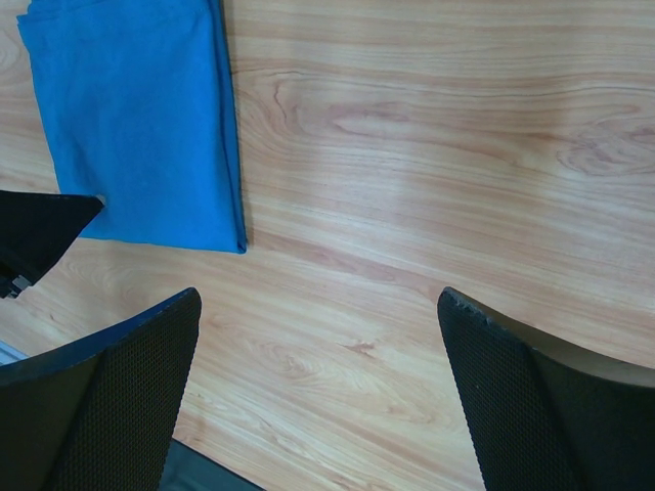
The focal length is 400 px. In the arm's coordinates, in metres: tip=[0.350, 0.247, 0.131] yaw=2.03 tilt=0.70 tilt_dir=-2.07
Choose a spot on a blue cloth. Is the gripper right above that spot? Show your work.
Blue cloth: at (133, 82)
Spot straight below the gripper: (400, 225)
Error right in the picture ≈ -0.194 m
Error up in the picture ≈ 0.090 m
Picture right, in the arm's axes = (cos(yaw), sin(yaw)) = (cos(2.03), sin(2.03)) = (-0.443, 0.896)
Picture up, in the arm's axes = (-sin(yaw), cos(yaw)) = (-0.896, -0.443)
Move = error right × picture right + error up × picture up = -0.194 × (-0.443, 0.896) + 0.090 × (-0.896, -0.443) = (0.005, -0.214) m
Target = tip + move = (0.350, 0.247) + (0.005, -0.214) = (0.355, 0.033) m
Length of the move = √(0.005² + (-0.214)²) = 0.214 m
Lined up (within 0.02 m)? 0.214 ≥ 0.02, so no
